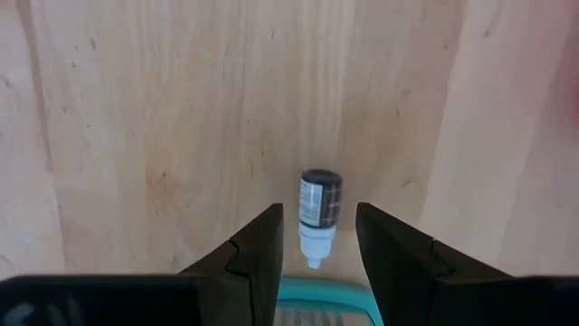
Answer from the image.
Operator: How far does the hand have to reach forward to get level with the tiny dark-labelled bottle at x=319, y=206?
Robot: 2.3 cm
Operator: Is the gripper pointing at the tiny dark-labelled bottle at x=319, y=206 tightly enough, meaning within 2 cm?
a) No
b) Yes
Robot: b
